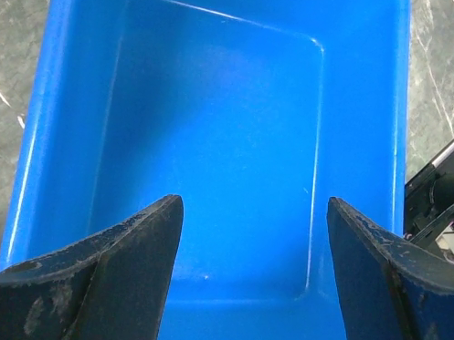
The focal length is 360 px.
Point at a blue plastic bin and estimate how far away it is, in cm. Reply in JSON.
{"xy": [227, 75], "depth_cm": 41.4}
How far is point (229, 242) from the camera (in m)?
0.393
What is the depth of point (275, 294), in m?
0.403
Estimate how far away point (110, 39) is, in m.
0.360
